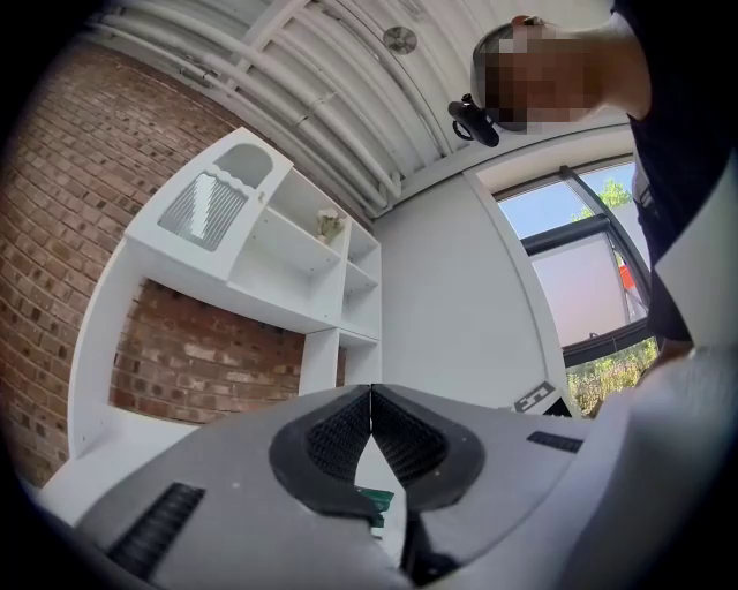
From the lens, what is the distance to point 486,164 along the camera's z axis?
4.073ft

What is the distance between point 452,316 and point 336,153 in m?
1.46

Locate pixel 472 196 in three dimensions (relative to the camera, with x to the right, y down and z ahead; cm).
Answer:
(87.3, -83.1, 123.9)

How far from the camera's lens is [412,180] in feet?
5.32

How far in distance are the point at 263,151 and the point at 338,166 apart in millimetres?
878

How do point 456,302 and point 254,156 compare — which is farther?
point 456,302

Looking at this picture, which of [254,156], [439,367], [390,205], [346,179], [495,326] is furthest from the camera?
[390,205]

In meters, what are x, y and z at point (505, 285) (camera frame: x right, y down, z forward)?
(0.805, -0.052, 0.874)

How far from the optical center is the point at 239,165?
0.52 meters

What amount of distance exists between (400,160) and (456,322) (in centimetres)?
166.8

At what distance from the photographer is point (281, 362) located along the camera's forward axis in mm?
750

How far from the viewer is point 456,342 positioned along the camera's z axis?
3.100 ft

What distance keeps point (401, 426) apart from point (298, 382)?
880 millimetres

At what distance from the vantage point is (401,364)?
3.611 ft

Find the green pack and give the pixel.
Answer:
[376, 501]

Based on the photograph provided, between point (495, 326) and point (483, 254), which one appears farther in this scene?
point (483, 254)

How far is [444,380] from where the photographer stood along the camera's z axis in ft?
2.95

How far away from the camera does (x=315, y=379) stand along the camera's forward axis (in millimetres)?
649
